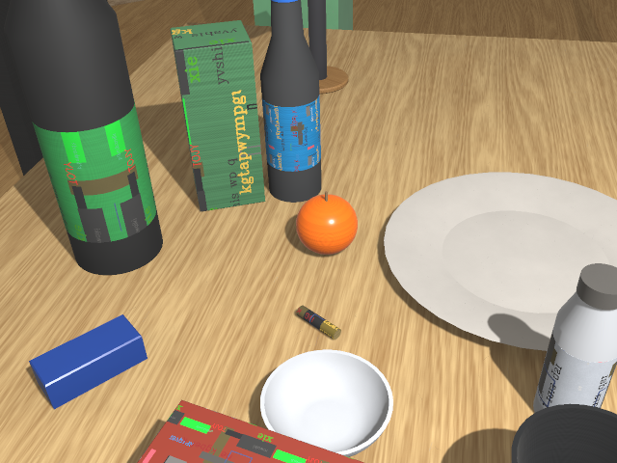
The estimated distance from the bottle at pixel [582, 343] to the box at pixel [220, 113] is 40 cm.
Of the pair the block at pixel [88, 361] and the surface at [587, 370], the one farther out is the block at pixel [88, 361].
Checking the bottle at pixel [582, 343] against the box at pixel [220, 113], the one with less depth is the bottle.
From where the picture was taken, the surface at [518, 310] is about 57 cm away.
